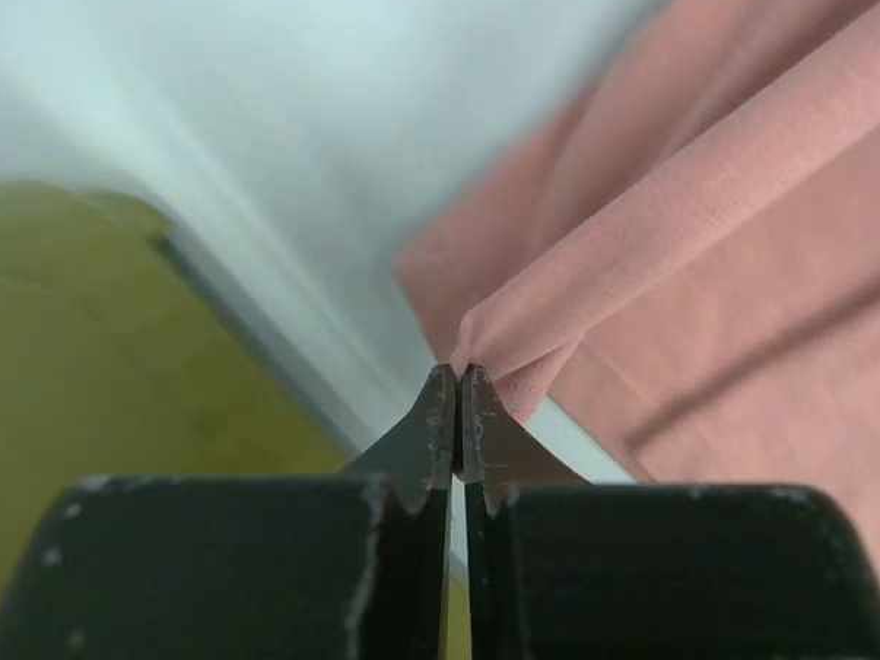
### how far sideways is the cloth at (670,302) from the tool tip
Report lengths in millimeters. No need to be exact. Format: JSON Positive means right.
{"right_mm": 70}

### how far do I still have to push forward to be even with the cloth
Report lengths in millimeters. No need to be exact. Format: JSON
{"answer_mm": 36}

